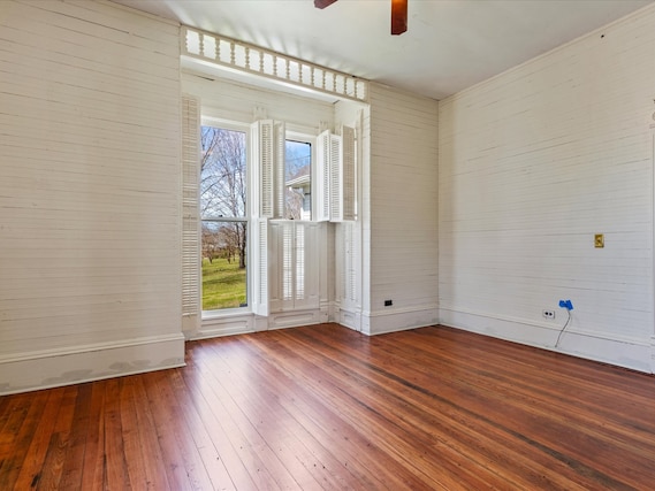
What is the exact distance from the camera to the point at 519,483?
1.76 metres

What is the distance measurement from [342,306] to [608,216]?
10.9 feet

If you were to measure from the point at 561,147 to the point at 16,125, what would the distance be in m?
4.98

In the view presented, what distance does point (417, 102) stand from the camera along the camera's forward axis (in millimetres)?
5132

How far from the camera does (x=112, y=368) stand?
331cm

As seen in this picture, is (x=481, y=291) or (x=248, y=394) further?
(x=481, y=291)

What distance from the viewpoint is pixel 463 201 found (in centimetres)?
495

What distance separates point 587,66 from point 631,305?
2368 millimetres

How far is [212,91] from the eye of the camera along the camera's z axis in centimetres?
464

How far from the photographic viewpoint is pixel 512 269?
14.3 ft

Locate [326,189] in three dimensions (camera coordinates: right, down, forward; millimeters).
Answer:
(-11, -772, 5058)

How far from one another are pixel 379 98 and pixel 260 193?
1.99 meters

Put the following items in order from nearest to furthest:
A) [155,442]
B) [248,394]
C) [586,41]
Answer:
[155,442], [248,394], [586,41]

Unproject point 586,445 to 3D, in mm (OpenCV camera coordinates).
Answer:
(1491, 1152, 2076)

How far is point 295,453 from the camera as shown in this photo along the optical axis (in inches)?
82.1

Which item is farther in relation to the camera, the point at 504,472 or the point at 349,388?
the point at 349,388

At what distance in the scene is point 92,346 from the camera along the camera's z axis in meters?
3.24

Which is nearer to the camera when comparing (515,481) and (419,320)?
(515,481)

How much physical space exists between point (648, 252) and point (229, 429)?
12.2 feet

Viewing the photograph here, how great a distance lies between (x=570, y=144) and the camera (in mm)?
3755

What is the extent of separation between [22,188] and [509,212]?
480 centimetres

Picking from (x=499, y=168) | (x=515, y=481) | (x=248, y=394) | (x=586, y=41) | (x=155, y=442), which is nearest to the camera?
(x=515, y=481)

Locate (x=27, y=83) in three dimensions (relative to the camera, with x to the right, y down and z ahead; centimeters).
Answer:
(-237, -129, 302)
